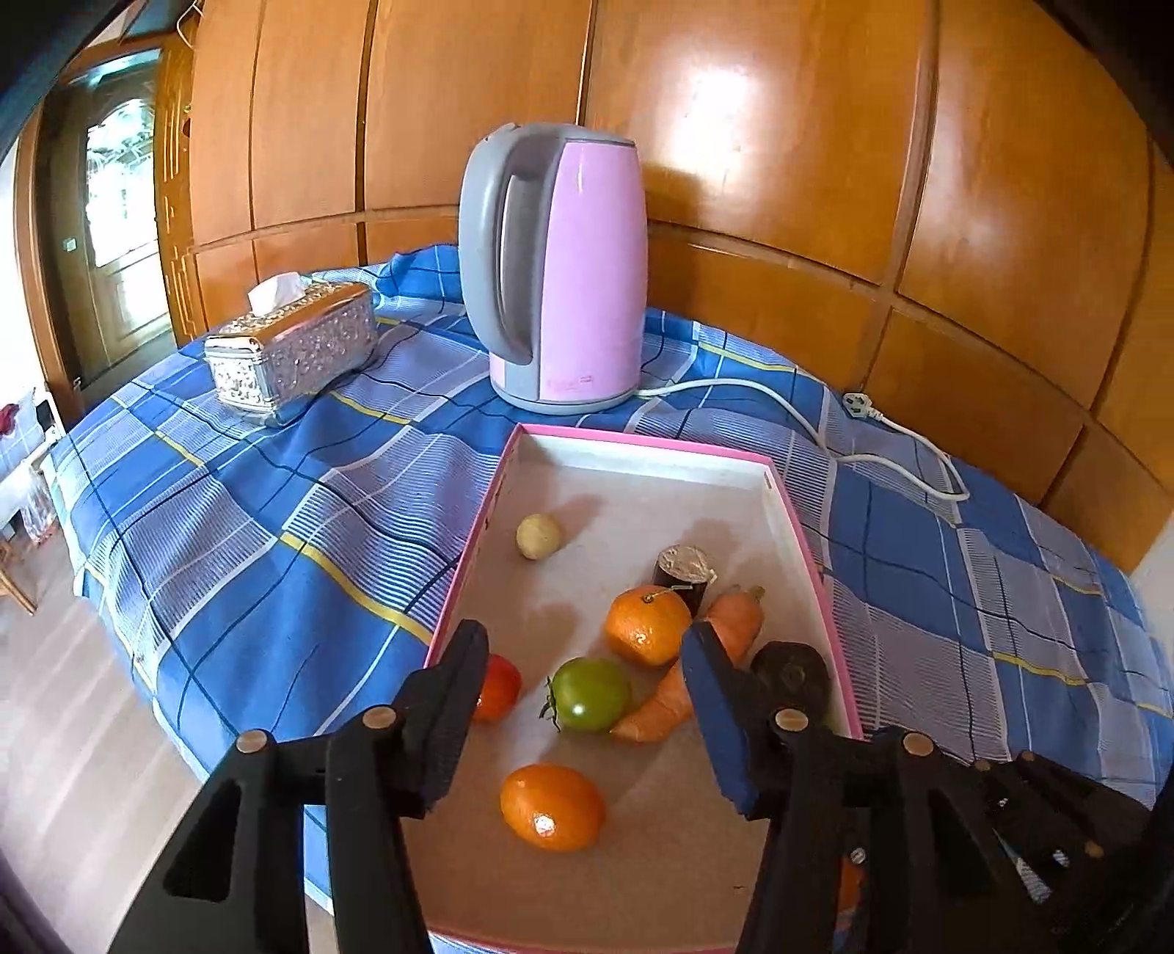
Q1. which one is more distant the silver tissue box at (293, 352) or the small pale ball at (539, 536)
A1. The silver tissue box.

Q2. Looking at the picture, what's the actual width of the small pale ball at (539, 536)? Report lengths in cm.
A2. 2.8 cm.

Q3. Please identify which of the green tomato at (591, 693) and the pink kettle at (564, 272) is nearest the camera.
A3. The green tomato.

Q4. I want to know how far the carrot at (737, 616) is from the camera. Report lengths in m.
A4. 0.205 m.

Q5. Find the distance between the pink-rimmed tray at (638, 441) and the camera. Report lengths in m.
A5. 0.313 m.

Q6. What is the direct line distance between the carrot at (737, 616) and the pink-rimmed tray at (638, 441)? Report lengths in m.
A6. 0.151 m.

